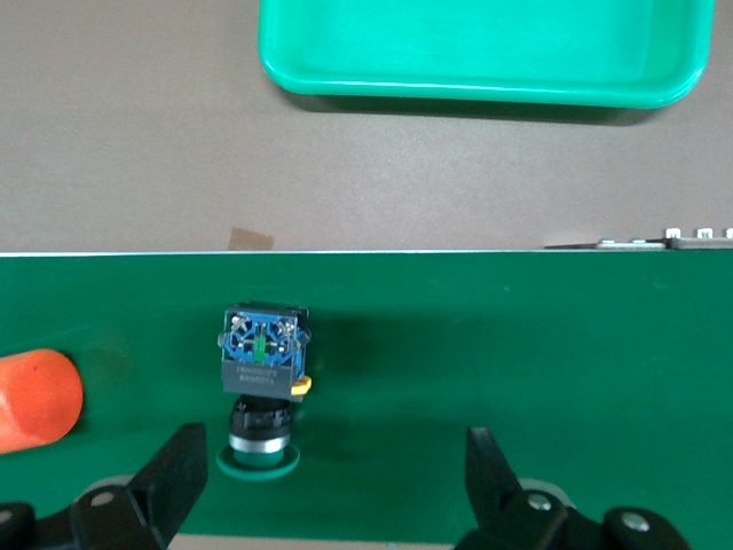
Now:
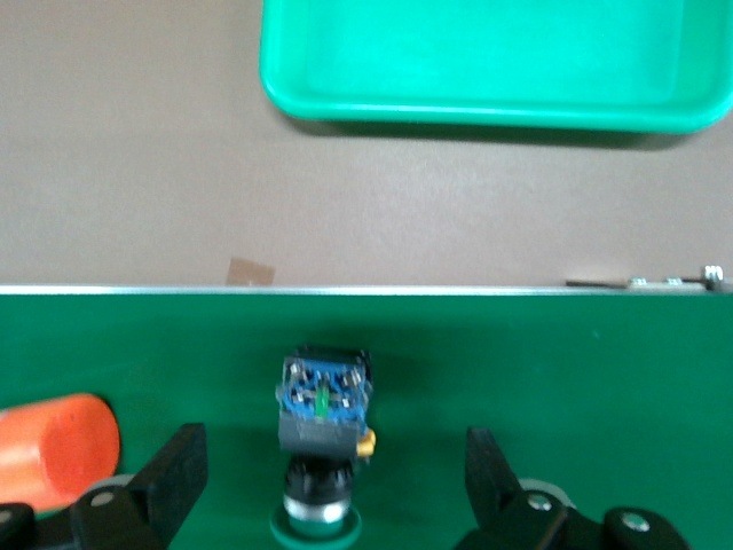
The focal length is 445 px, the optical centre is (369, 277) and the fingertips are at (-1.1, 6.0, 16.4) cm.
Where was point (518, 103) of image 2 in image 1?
[501, 80]
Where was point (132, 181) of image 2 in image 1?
[134, 155]
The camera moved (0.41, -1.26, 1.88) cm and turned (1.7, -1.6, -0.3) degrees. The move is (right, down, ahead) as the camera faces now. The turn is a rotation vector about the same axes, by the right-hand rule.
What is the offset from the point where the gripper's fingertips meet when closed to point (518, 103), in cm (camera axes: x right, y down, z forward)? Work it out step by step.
Same point in image 1: (501, 80)
Lens distortion: small
With the camera's turn undone = (501, 80) rotated by (-1.7, 1.6, 0.3) degrees = (514, 95)
Disparity in y = 95 - 103 = -8 px, too small to triangulate
Depth by eye ~ 24.7 cm
Right of the camera = (x - centre x) * depth / focal length = (518 - 369) * 24.7 / 445 = 8.3 cm
Down from the camera = (y - centre y) * depth / focal length = (103 - 277) * 24.7 / 445 = -9.7 cm
Offset = (right, down, depth) - fingertips = (8.3, -9.7, 24.7) - (-1.1, 6.0, 16.4) = (9.4, -15.7, 8.3) cm
Between the fingers? no
